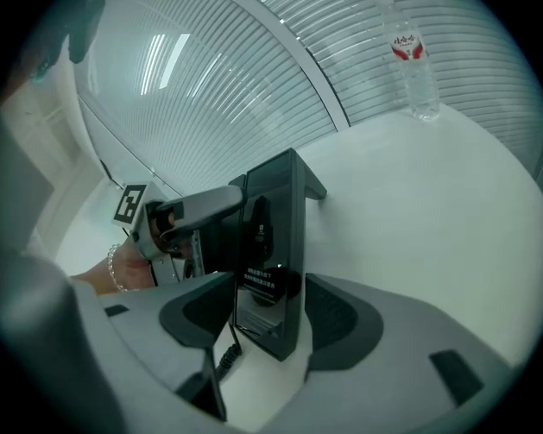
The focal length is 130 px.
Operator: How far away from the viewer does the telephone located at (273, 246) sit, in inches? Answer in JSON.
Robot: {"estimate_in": 4.2}
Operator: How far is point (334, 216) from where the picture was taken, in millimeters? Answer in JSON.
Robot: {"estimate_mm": 185}
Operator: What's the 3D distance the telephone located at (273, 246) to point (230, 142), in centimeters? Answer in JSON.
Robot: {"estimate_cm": 49.6}
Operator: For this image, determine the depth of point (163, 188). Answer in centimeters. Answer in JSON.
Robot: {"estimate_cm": 89.1}
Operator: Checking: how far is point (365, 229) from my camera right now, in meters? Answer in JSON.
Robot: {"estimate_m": 0.148}
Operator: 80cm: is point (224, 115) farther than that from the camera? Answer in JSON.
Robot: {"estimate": false}
